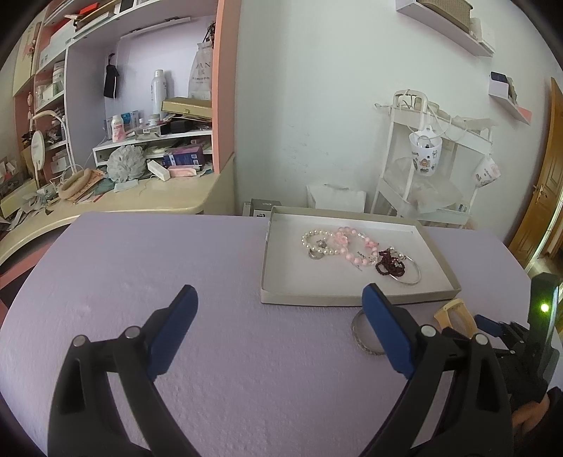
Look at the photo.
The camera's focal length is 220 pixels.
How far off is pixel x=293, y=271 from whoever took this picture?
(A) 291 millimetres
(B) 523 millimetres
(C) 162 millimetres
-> (A)
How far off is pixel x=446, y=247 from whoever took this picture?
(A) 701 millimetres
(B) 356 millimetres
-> (B)
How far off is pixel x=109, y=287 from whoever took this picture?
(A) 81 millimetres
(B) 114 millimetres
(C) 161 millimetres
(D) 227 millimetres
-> (D)
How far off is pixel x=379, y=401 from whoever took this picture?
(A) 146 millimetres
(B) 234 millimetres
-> (A)
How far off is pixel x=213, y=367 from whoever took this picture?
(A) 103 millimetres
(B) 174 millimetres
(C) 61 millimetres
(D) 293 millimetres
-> (B)
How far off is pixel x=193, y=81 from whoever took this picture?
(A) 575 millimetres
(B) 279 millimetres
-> (A)
